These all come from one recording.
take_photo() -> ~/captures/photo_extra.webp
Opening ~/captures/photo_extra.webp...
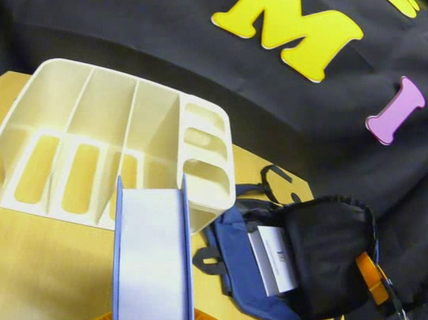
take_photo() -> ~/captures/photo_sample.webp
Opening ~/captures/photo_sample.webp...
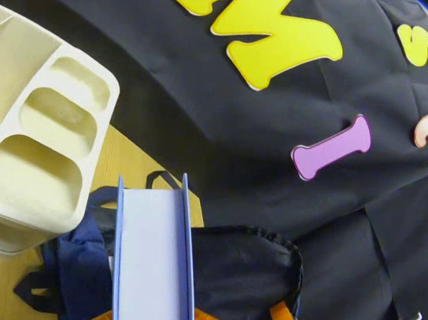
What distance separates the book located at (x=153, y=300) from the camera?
9.2 cm
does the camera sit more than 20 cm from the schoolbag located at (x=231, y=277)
yes
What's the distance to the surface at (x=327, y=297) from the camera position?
91.5 cm
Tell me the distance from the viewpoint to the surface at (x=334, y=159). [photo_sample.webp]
71.5 cm
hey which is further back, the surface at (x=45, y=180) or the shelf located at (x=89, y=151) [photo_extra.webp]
the shelf located at (x=89, y=151)
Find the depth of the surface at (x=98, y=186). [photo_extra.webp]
40.1 cm
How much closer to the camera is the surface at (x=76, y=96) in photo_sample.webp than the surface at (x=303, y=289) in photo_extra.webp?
19.8 cm
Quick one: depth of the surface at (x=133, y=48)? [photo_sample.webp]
44.1 cm
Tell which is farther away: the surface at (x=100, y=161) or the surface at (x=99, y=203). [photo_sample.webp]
the surface at (x=100, y=161)
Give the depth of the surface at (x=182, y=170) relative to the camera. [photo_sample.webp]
75.6 cm
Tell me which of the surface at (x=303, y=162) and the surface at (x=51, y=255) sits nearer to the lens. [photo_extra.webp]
the surface at (x=51, y=255)
